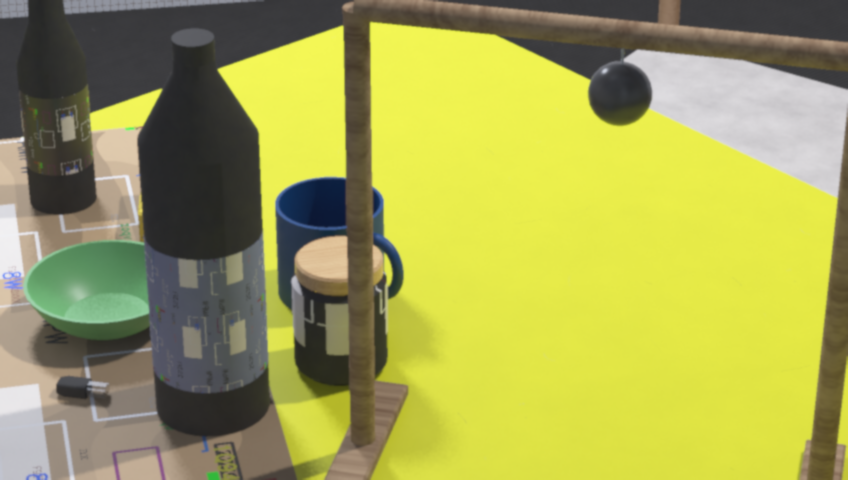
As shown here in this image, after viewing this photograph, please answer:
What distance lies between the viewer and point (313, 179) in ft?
6.047

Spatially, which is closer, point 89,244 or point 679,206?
point 89,244

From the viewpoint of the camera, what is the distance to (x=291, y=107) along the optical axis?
214.7 cm

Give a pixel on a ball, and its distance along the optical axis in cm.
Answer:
[620,93], 143.1 cm

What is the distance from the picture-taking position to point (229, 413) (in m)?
1.659

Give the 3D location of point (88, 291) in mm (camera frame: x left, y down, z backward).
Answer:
(280, 43, -1835)

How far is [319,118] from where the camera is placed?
2127mm

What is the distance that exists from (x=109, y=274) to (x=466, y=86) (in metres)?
0.495

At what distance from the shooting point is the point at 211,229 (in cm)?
157.7

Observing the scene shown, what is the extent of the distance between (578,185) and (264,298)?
45.6cm

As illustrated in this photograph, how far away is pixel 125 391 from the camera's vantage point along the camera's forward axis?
5.639ft

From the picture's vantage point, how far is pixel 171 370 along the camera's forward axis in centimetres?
164.6

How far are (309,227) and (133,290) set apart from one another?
0.561 ft

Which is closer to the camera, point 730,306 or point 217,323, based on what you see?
point 217,323

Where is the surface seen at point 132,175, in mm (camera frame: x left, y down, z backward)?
(268, -59, -2026)

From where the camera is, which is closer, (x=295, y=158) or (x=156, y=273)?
(x=156, y=273)

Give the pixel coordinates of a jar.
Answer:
(330, 311)

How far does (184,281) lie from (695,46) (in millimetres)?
423

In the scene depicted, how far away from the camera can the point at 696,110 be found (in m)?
2.817
